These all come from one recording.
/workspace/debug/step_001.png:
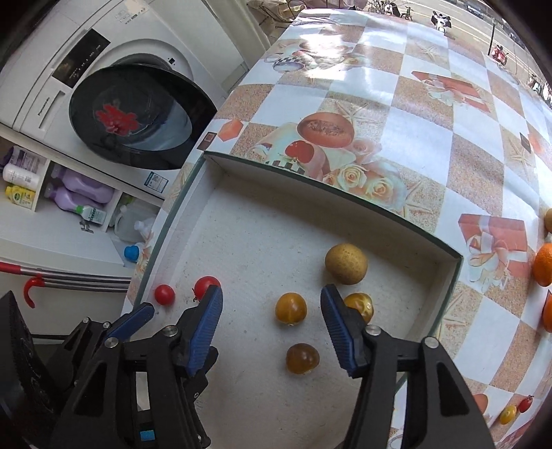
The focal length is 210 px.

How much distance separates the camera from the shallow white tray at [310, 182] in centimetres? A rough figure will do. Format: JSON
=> {"answer_cm": 13}
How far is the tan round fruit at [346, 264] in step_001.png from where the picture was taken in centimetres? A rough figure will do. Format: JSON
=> {"answer_cm": 12}
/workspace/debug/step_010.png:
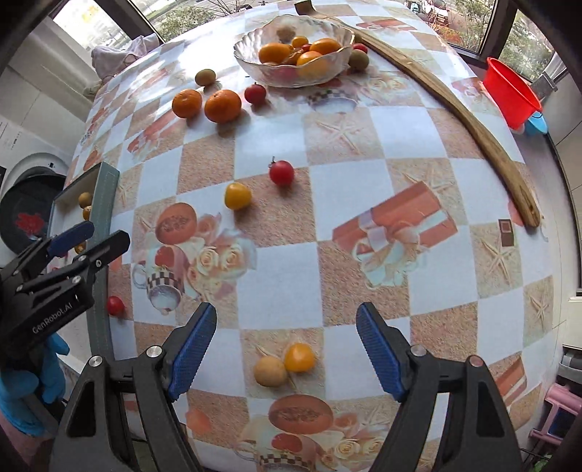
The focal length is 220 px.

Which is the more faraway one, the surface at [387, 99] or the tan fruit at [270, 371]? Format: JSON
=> {"answer": "surface at [387, 99]"}
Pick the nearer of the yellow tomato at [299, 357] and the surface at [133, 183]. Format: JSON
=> {"answer": "yellow tomato at [299, 357]"}
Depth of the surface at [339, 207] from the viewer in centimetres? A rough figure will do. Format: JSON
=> {"answer_cm": 17}
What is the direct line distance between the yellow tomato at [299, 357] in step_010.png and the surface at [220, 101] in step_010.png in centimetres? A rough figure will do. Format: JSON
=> {"answer_cm": 23}
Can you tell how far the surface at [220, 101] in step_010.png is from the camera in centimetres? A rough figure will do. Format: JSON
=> {"answer_cm": 18}
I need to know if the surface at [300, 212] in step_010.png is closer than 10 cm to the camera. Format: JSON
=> {"answer": false}
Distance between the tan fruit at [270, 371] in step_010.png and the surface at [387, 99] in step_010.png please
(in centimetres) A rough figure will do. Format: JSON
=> {"answer_cm": 26}
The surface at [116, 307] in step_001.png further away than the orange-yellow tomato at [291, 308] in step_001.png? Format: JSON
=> {"answer": true}
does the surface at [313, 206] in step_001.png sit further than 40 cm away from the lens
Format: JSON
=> {"answer": false}
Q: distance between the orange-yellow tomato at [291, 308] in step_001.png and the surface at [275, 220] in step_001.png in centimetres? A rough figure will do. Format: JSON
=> {"answer_cm": 7}
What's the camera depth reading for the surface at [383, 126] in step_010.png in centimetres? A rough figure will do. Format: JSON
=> {"answer_cm": 17}
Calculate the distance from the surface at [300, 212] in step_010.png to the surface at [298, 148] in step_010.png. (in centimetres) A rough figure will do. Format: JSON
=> {"answer_cm": 6}
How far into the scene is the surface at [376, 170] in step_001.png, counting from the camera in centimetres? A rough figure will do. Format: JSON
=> {"answer_cm": 15}
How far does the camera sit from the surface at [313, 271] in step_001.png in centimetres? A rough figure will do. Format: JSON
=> {"answer_cm": 15}
